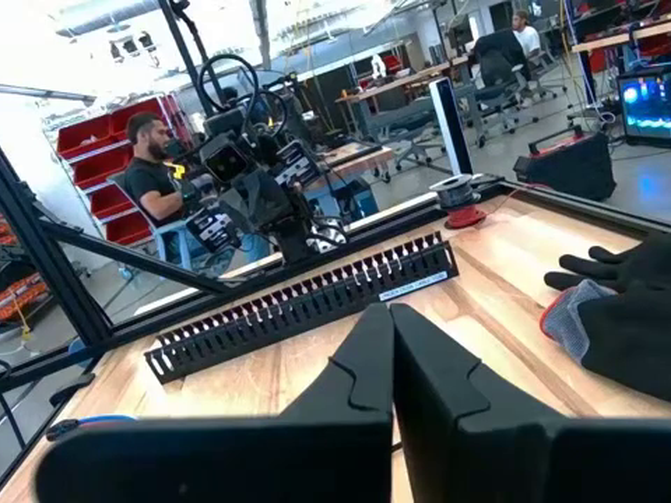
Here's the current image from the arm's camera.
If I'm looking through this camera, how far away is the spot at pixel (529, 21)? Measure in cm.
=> The spot at pixel (529, 21) sits about 451.3 centimeters away.
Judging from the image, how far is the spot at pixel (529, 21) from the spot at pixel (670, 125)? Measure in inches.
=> Around 82.8 inches.
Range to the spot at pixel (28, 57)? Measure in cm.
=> Estimated at 436.3 centimeters.
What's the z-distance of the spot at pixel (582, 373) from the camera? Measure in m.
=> About 0.325 meters.
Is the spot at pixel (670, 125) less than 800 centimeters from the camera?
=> yes
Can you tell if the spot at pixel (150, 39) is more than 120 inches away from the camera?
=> yes
